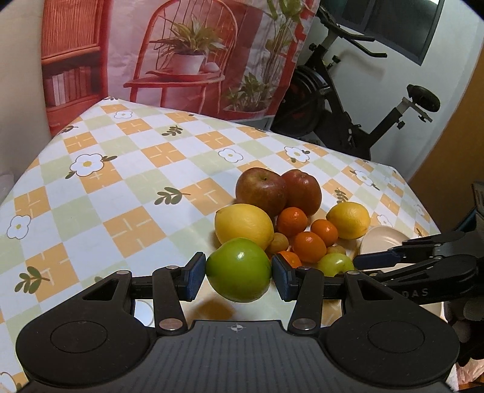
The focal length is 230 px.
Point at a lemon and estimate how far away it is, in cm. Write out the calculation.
Pixel: (239, 220)
Edge pixels: (214, 221), (273, 229)
Size in pixels = sqrt((273 - 214)**2 + (229 - 221)**2) = 60 px
True size ~ 6.2 cm
Distance from the camera = focal length * true size / size in pixels = 230 * 6.2 / 60 = 23.8 cm
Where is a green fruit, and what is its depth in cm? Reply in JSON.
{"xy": [237, 271], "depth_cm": 13.4}
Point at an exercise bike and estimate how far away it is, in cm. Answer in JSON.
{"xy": [301, 113], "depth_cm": 133.8}
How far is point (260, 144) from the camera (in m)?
0.447
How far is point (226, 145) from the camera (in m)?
0.410
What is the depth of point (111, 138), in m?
0.341
